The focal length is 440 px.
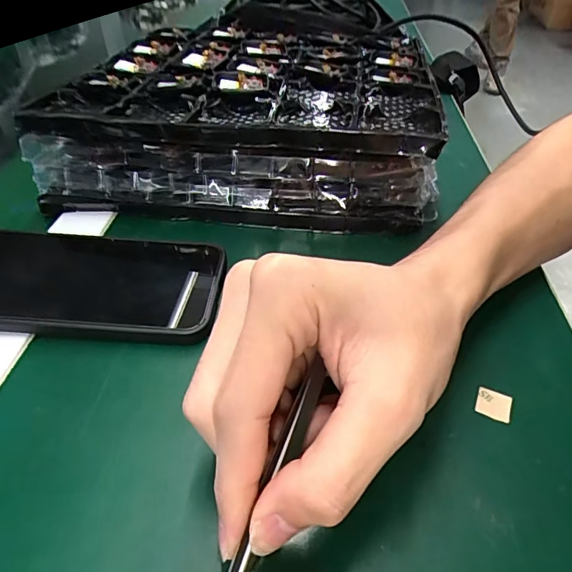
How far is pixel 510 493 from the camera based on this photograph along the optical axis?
0.181 meters

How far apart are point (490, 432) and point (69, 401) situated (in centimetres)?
19.9

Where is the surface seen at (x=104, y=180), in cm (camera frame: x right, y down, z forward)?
(-13.2, -7.7, 32.2)

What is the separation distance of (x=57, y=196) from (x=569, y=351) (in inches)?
13.66

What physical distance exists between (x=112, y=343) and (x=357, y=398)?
14.9 cm

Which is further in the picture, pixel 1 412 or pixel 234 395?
pixel 1 412

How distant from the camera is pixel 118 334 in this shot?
235mm

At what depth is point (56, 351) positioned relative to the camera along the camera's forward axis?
0.774 ft

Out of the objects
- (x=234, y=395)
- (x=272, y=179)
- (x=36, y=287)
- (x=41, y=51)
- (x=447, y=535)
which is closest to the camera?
(x=234, y=395)

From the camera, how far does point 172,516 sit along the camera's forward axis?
17.5 centimetres

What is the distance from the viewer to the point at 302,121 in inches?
11.82

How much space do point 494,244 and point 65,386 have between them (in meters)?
0.224

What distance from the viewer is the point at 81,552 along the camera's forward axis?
16.6cm

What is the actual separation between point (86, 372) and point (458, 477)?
7.23 inches

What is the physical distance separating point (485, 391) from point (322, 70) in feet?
0.950

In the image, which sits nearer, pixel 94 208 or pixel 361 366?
pixel 361 366

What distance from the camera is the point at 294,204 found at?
308 mm

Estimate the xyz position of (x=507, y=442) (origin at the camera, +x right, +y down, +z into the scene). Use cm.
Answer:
(10.0, 7.1, 19.9)

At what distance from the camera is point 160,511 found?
17.7 centimetres

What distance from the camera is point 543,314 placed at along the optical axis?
0.260 m

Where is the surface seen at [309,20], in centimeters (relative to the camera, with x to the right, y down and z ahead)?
(2.5, -28.8, 47.6)

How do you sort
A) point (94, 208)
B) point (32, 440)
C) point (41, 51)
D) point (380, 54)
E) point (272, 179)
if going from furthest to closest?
point (41, 51) → point (380, 54) → point (94, 208) → point (272, 179) → point (32, 440)

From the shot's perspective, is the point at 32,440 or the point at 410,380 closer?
the point at 410,380
